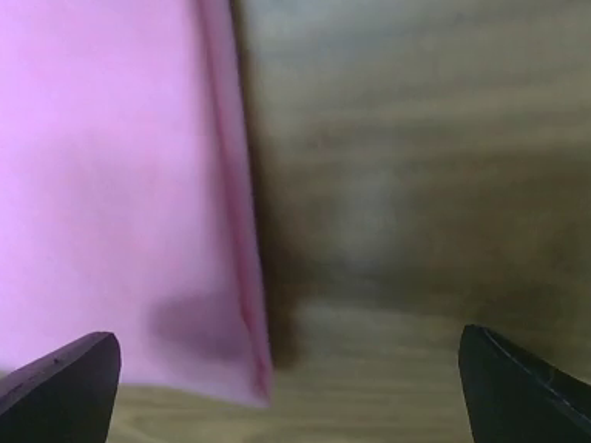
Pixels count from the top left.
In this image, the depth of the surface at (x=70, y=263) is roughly 174 millimetres.
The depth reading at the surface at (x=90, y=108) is 153 millimetres.
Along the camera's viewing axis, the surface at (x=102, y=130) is 153 millimetres out.
